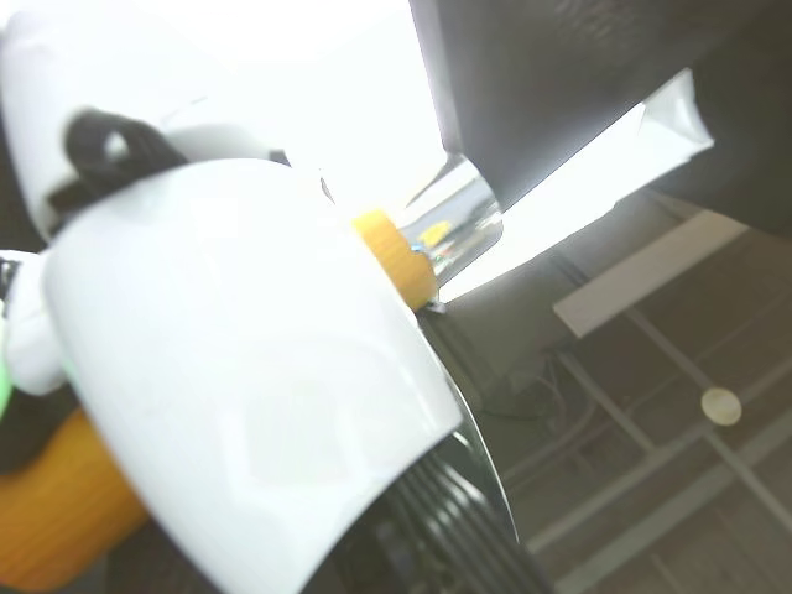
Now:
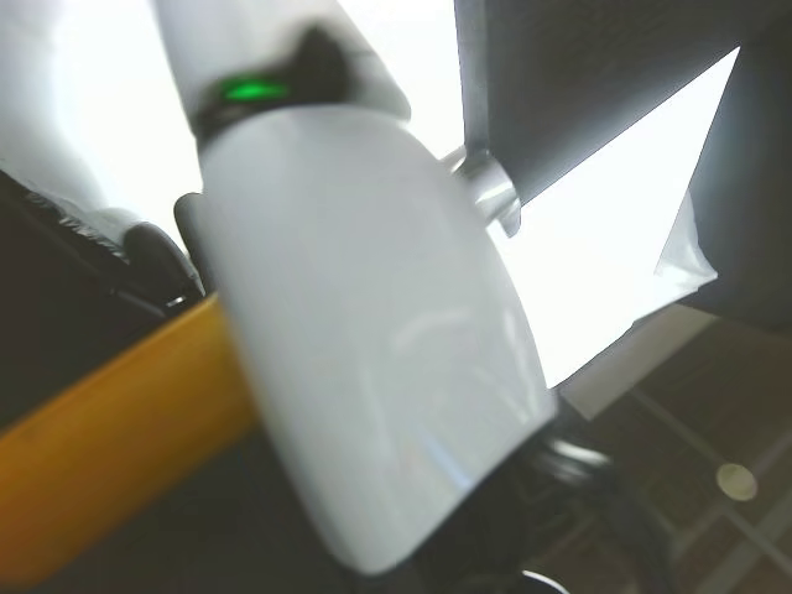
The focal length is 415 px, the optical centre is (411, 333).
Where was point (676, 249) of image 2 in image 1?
[664, 104]
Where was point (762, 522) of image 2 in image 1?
[738, 444]
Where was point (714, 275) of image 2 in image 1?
[709, 142]
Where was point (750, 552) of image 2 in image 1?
[720, 471]
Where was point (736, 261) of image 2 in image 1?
[741, 126]
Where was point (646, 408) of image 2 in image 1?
[642, 330]
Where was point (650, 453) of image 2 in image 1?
[639, 375]
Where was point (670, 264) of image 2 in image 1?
[656, 122]
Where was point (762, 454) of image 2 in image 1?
[752, 381]
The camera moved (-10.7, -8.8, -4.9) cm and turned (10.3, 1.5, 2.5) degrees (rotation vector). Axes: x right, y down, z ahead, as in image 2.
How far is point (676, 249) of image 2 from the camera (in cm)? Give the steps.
In image 1: (664, 104)
Lens distortion: too large to triangulate
Depth by eye ≈ 63.4 cm
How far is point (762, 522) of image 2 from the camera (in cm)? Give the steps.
In image 1: (738, 444)
Lens distortion: too large to triangulate
Depth by eye ≈ 174.5 cm
